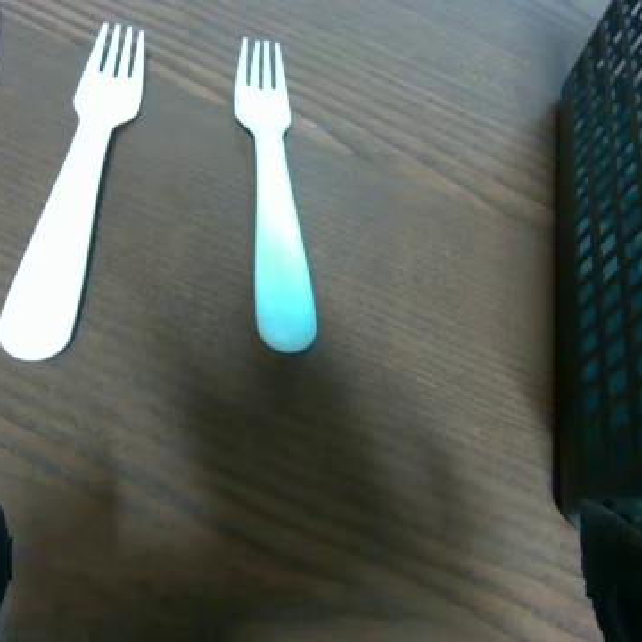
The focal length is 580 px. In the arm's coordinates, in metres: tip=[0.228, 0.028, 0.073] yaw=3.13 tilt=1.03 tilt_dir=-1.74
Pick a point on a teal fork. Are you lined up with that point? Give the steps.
Teal fork: pixel (271, 214)
Going straight down, the gripper lands at: (226, 591)
Error right in the picture ≈ 0.006 m
Error up in the picture ≈ 0.141 m
Picture right, in the arm's axes = (cos(yaw), sin(yaw)) = (cos(3.13), sin(3.13)) = (-1.000, 0.012)
Picture up, in the arm's axes = (-sin(yaw), cos(yaw)) = (-0.012, -1.000)
Move = error right · picture right + error up · picture up = 0.006 · (-1.000, 0.012) + 0.141 · (-0.012, -1.000) = (-0.008, -0.141) m
Goal = tip + move = (0.228, 0.028) + (-0.008, -0.141) = (0.220, -0.113) m
Length of the move = √((-0.008)² + (-0.141)²) = 0.141 m
Lined up (within 0.02 m)? 0.141 ≥ 0.02, so no
